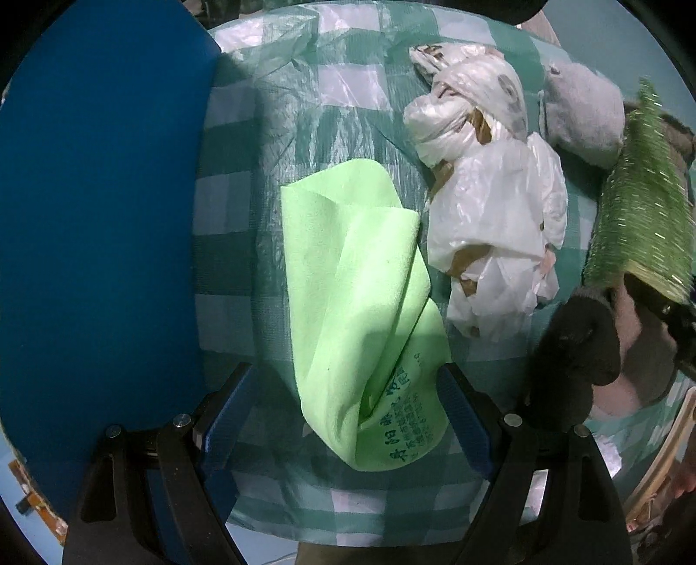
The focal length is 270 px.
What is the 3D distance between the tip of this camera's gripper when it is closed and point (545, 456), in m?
0.101

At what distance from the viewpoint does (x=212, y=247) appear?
122mm

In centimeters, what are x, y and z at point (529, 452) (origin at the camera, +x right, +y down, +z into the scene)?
(5.6, 4.9, 5.6)

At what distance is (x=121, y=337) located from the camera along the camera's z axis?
8.4 cm

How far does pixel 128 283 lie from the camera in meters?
0.087

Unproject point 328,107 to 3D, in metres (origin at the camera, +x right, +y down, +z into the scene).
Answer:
(-0.009, -0.088, 0.105)

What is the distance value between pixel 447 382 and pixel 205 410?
98 mm

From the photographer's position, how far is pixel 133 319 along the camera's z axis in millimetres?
91

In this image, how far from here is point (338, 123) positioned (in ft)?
0.348

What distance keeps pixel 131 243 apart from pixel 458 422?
0.509 ft

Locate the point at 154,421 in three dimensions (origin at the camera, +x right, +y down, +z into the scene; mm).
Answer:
(-96, 64, 96)

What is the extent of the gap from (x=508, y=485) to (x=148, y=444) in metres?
0.109

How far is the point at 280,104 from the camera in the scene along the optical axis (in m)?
0.106

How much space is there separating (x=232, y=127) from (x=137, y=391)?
139 mm

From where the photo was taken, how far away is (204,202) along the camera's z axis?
0.388 ft

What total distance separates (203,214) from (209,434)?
0.342 feet

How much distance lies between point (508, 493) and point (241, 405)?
0.099m

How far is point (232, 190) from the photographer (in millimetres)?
116

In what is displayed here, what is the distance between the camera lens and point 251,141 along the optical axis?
111 millimetres
